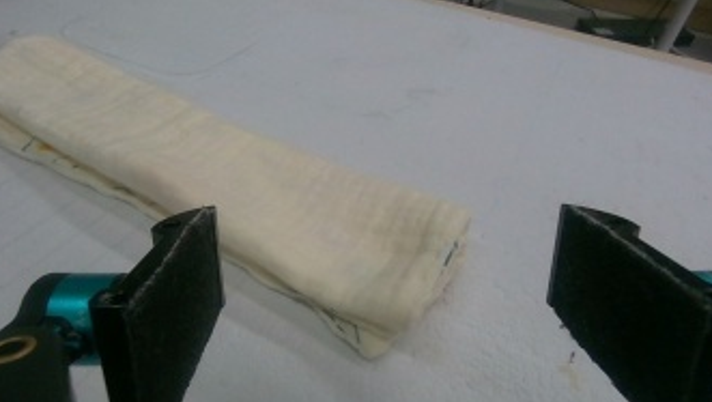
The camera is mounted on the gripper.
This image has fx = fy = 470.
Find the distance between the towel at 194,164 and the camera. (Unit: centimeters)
20.9 cm.
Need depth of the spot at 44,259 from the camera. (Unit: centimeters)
18.9 cm.
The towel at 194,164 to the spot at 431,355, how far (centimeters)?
13.0 cm.
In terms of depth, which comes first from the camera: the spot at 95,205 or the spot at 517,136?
The spot at 95,205.
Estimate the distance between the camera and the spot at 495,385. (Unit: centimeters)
16.3 cm.
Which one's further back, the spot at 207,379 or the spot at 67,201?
The spot at 67,201.
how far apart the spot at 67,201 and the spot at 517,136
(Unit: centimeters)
24.3 cm.
